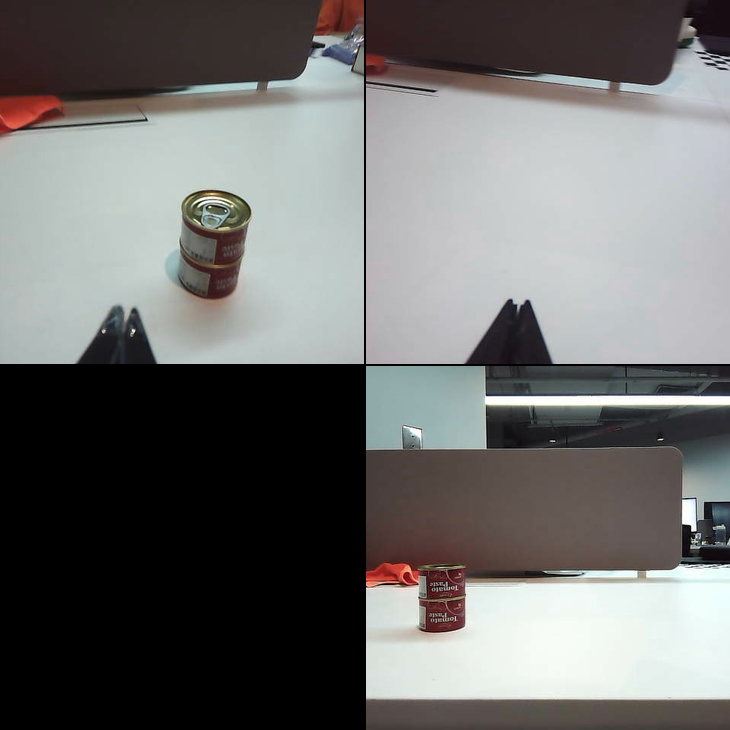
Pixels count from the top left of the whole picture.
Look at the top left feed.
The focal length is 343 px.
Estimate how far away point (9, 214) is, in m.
0.378
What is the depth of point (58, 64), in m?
0.654
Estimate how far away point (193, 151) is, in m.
0.526
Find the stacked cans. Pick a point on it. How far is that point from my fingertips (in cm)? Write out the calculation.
Where the fingertips would meet: at (125, 320), depth: about 9.5 cm
Stacked cans: at (215, 244), depth: about 25.2 cm
Forward = object depth - fingertip depth = 25.2 - 9.5 = 15.7 cm
Right of the fingertips: about 5.0 cm
Down from the fingertips: about 0.7 cm
Distance = sqrt(forward^2 + right^2 + down^2) = sqrt(15.7^2 + 5.0^2 + 0.7^2) = 16.5 cm
